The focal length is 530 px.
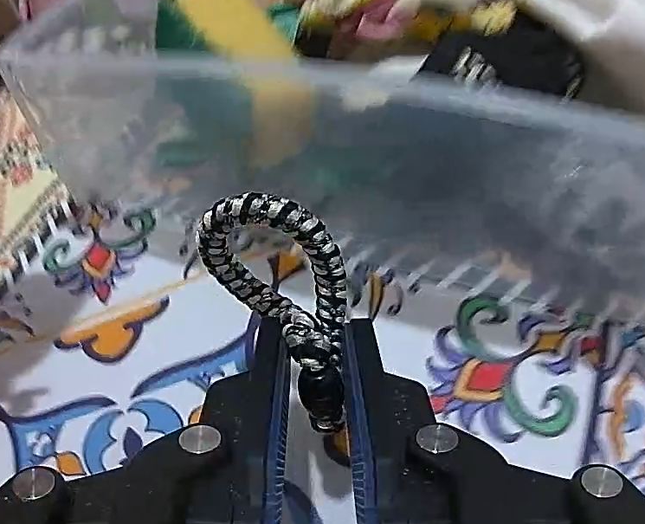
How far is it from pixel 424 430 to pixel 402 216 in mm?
73

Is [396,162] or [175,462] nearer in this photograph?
[175,462]

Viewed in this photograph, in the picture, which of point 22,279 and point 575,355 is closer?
point 575,355

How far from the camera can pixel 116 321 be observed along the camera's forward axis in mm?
171

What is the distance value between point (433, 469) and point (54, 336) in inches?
5.71

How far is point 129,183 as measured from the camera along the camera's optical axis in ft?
0.613

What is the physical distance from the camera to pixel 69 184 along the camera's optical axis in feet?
0.665

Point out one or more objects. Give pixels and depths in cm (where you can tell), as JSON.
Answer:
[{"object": "green-yellow sponge", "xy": [236, 39], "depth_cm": 15.4}, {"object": "black-and-white braided bracelet", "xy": [281, 264]}, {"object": "clear plastic bin", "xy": [497, 152]}, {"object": "white cloth", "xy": [593, 14], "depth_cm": 13.1}]

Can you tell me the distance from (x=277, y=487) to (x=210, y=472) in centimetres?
1.0

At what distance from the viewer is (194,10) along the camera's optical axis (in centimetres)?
15.8

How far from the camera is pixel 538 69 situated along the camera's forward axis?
134 mm

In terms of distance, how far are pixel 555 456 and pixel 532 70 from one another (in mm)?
104

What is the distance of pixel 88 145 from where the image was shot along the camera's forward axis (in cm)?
17.4

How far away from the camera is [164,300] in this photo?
0.175 m

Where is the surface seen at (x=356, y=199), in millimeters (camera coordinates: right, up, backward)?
(9, 17, -146)

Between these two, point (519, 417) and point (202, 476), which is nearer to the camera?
point (202, 476)

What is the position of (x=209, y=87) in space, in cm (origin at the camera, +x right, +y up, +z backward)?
(-2.8, 4.4, -12.8)

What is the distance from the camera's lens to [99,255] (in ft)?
0.630
